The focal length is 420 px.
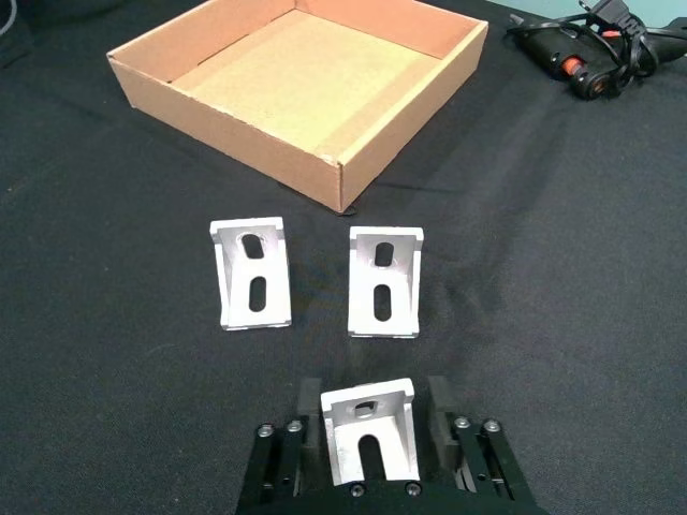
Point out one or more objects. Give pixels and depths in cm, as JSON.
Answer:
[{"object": "orange button", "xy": [570, 65], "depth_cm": 34.0}, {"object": "brown cardboard box", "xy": [323, 87], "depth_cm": 33.9}]

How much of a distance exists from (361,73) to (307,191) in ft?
0.476

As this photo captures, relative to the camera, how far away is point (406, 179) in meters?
0.283

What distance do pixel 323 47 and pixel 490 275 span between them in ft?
0.854

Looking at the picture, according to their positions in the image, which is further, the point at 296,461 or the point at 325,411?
the point at 325,411

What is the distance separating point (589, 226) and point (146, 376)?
0.266 meters

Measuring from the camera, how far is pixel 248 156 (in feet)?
0.913

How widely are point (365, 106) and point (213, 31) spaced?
150 mm

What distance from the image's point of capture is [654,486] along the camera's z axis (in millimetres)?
178

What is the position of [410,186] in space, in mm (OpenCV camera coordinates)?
(45, -48, 279)

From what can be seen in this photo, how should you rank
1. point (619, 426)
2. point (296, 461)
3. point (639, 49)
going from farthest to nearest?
point (639, 49) → point (619, 426) → point (296, 461)

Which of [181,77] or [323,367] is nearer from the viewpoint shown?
[323,367]

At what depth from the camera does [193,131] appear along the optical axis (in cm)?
29.7

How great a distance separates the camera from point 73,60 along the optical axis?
14.32 inches

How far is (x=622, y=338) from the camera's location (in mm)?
217

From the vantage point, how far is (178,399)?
197 millimetres

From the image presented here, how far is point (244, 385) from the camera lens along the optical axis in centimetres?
20.2

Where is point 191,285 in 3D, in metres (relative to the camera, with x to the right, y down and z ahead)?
(-0.083, 0.015, 0.233)
